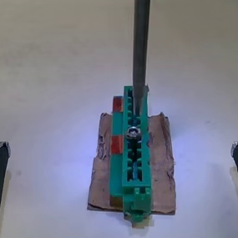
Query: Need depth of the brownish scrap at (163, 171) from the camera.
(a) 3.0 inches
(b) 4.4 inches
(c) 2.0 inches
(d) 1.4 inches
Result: b
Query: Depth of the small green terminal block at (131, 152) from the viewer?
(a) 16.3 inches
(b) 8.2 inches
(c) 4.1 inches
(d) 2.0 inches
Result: c
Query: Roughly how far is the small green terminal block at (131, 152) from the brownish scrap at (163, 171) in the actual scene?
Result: 0.6 inches
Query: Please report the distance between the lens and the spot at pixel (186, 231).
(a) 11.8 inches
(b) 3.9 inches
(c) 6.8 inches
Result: b
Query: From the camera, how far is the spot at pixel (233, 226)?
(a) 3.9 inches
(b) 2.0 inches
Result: a
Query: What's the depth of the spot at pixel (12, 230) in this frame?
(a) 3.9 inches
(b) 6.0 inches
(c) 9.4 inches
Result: a
